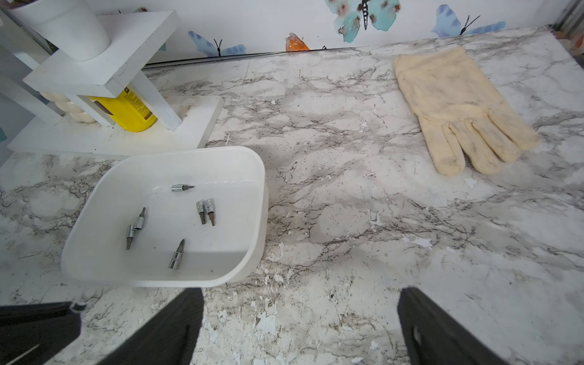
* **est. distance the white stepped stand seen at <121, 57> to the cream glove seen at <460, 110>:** 46.2 cm
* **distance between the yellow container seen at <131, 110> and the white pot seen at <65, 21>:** 14.9 cm
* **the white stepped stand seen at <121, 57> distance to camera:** 25.3 cm
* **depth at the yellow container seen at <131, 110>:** 36.9 cm
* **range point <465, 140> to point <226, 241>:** 35.8 cm
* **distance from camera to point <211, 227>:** 30.9 cm
